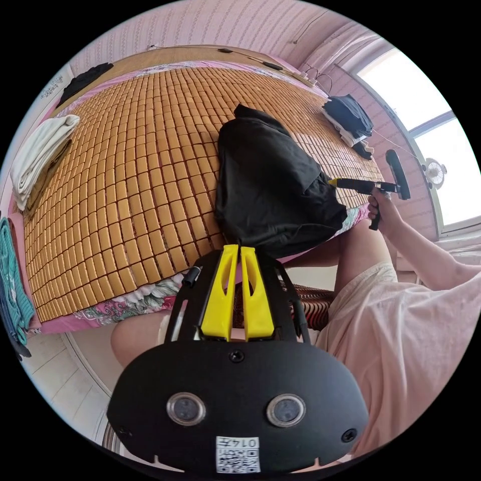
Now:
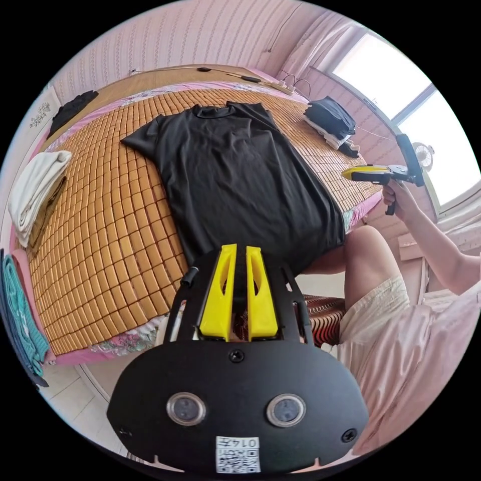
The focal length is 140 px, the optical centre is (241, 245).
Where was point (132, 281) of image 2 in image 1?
[125, 245]
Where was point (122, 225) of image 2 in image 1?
[122, 187]
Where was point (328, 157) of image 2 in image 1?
[341, 152]
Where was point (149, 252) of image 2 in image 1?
[146, 217]
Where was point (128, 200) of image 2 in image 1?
[131, 163]
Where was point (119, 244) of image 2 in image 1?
[117, 206]
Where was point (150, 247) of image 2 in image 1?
[149, 211]
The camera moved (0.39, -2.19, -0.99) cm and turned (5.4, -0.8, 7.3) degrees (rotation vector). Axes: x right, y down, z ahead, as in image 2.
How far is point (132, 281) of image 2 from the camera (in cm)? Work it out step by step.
In image 1: (125, 245)
Lens distortion: too large to triangulate
Depth ≈ 20.9 cm
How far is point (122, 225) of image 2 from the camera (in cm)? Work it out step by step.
In image 1: (122, 187)
Lens distortion: too large to triangulate
Depth ≈ 22.4 cm
